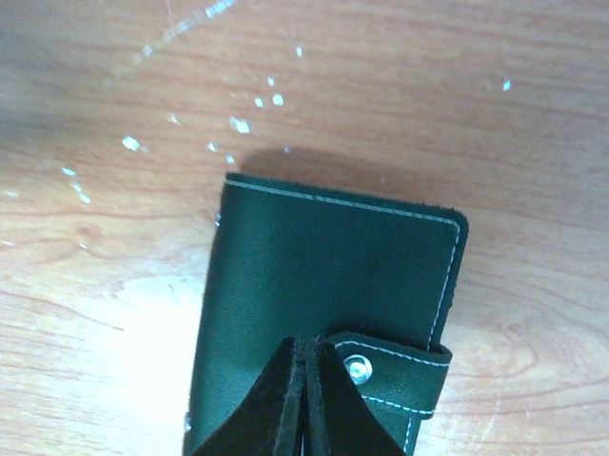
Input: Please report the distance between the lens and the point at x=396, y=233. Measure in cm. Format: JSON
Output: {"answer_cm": 11.1}
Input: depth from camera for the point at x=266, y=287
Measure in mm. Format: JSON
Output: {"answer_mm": 118}
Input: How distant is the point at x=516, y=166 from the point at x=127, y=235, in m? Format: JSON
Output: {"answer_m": 0.138}
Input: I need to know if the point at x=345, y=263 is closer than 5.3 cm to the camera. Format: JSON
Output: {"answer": false}
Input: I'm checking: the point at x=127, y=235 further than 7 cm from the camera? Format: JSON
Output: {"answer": true}
